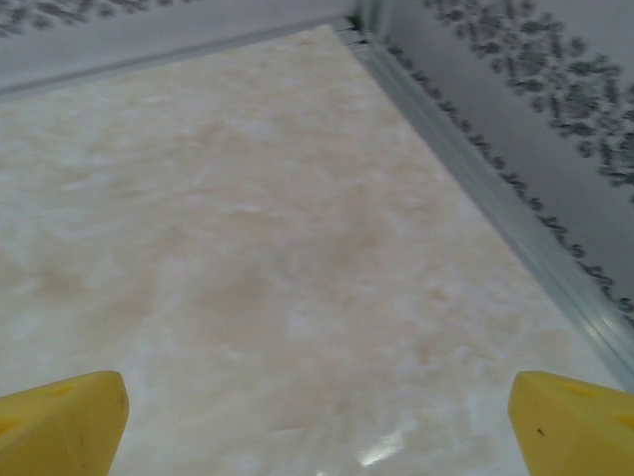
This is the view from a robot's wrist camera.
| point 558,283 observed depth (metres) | 0.32 |
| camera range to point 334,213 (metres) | 0.33 |
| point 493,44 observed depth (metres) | 0.37 |
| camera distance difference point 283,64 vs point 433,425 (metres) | 0.17 |
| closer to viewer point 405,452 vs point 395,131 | point 405,452 |
